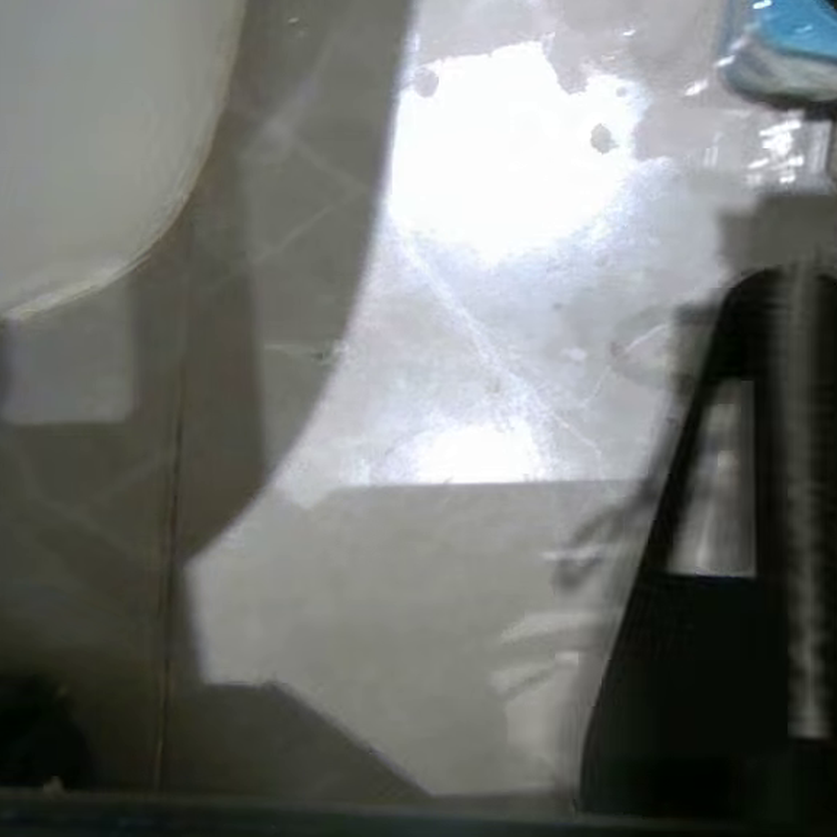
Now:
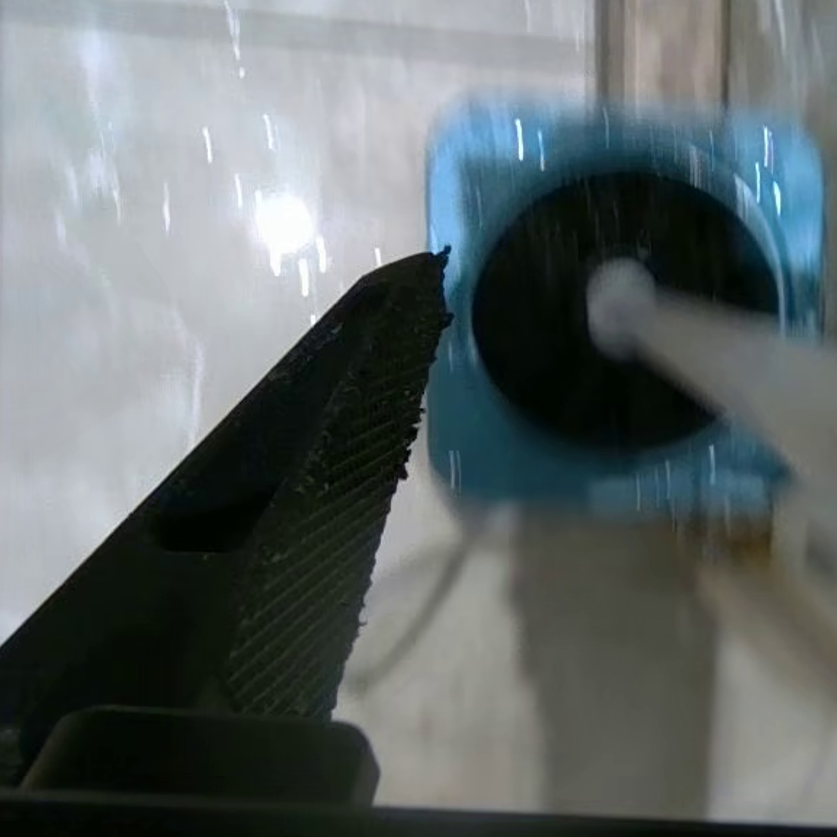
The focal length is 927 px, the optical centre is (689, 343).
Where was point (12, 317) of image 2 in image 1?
out of view
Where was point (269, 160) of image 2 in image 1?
out of view
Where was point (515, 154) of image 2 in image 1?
out of view
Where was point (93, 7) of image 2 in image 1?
out of view
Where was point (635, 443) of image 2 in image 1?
out of view
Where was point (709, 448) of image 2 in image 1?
out of view
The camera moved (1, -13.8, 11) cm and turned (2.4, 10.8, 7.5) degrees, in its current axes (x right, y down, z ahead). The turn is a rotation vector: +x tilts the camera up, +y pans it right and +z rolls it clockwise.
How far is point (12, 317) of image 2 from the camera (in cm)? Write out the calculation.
Match in image 1: out of view, so can't triangulate
Depth by eye: about 36.1 cm
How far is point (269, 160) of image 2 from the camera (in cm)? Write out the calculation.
Match in image 1: out of view, so can't triangulate
Depth by eye: about 38.0 cm
